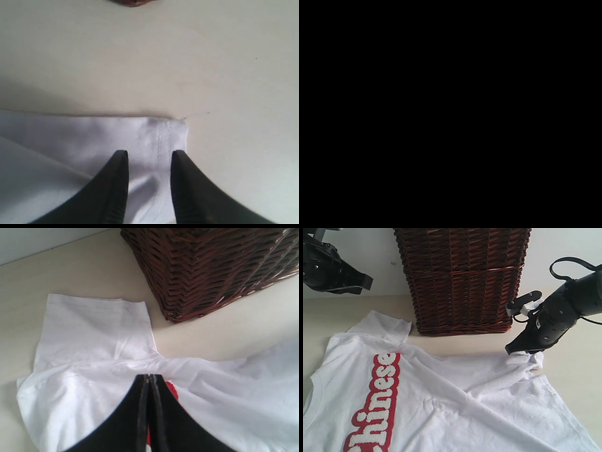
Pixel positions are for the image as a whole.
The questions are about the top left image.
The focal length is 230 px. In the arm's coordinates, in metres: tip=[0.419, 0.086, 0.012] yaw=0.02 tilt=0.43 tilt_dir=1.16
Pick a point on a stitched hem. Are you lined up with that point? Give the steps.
Stitched hem: pixel (161, 135)
Going straight down, the gripper lands at: (137, 153)
Offset right in the image: about 0.015 m
Offset up in the image: about 0.012 m
Image right, in the arm's axes = (cos(yaw), sin(yaw)) = (cos(0.02), sin(0.02)) = (1.000, 0.020)
Image up, in the arm's axes = (-sin(yaw), cos(yaw)) = (-0.020, 1.000)
Move = offset right * image right + offset up * image up = 0.015 * (1.000, 0.020) + 0.012 * (-0.020, 1.000) = (0.015, 0.012) m
Goal = tip + move = (0.419, 0.086) + (0.015, 0.012) = (0.434, 0.098) m
Length of the move = sqrt(0.015^2 + 0.012^2) = 0.019 m
Lined up (within 0.02 m)? 0.019 < 0.02, so yes
